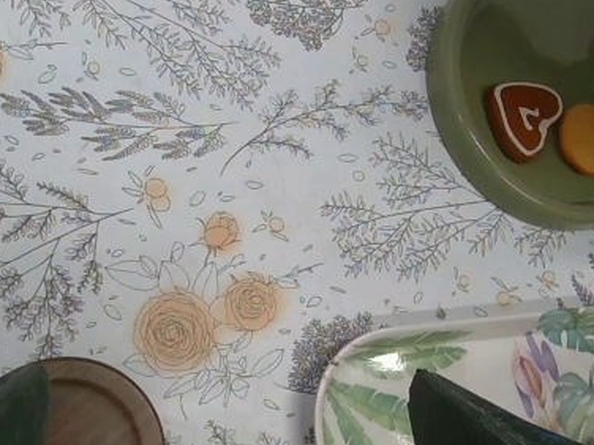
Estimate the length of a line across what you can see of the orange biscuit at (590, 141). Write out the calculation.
Real size ≈ 4.3 cm
Endpoints: (590, 104), (590, 174)
Apparent size = 174 − 104 = 70 px
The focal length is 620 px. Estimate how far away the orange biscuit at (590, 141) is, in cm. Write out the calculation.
Distance = focal length × real size / apparent size = 620 × 4.3 / 70 = 38.1 cm
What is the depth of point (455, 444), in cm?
12.0
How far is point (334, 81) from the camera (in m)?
0.337
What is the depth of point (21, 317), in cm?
28.4
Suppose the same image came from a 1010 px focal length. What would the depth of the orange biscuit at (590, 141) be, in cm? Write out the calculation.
Distance = focal length × real size / apparent size = 1010 × 4.3 / 70 = 62.0 cm
